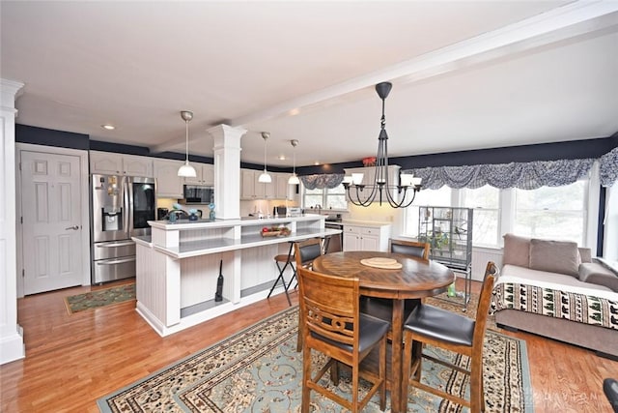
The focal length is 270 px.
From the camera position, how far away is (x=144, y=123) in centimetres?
356

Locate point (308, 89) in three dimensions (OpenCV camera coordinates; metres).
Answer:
(0.00, -1.07, 2.45)

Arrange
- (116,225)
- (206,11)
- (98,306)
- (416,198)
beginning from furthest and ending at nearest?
1. (416,198)
2. (116,225)
3. (98,306)
4. (206,11)

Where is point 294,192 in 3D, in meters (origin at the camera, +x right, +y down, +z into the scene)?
(-0.41, -0.39, 7.81)

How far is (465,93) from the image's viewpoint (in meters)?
2.42

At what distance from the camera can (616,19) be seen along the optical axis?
1.32 meters

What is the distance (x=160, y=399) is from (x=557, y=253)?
4.84 meters

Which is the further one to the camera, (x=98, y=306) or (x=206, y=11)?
(x=98, y=306)

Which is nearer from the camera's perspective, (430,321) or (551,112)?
(430,321)

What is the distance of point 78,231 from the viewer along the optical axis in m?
4.17

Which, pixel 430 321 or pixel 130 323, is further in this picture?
pixel 130 323

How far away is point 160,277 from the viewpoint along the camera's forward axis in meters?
2.85

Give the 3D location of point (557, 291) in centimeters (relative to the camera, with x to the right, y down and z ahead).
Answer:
(252, 86, 271)

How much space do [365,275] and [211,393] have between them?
1.40 m

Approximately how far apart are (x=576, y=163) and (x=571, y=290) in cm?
230

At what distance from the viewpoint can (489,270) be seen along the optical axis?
5.76 ft

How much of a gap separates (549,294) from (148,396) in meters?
3.72

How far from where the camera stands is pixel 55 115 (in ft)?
10.7

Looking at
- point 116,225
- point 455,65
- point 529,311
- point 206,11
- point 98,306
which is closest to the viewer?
point 206,11

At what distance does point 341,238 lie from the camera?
6215 mm

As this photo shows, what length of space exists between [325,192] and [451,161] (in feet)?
10.3

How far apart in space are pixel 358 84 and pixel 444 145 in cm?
309

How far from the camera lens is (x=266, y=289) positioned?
154 inches
